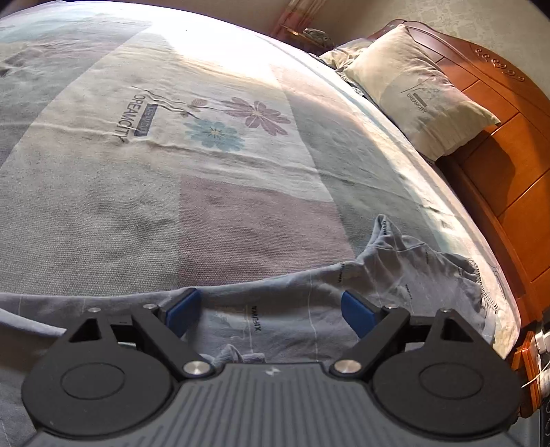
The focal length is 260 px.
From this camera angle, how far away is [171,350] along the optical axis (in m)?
0.066

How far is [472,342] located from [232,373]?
0.072 meters

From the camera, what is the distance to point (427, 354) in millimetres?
57

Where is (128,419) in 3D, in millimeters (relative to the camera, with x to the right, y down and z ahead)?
(-30, 39, 36)

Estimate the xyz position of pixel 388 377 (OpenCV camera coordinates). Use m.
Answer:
(0.029, 0.036, 0.051)

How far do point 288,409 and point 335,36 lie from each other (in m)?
2.121

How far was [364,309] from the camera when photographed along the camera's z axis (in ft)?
0.369

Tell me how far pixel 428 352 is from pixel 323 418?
0.038 meters

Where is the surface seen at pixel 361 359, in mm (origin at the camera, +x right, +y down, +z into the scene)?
(25, 35, 62)

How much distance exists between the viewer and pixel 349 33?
135.5 cm

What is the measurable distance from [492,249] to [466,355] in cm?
87.7

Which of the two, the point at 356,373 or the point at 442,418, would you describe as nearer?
the point at 442,418

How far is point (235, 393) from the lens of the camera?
0.164 feet

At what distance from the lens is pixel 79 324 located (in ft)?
0.229

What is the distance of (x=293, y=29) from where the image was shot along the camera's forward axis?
1868 millimetres

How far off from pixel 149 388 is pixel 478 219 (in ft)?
3.160

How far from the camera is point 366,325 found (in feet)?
0.356

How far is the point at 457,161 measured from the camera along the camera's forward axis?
745 mm
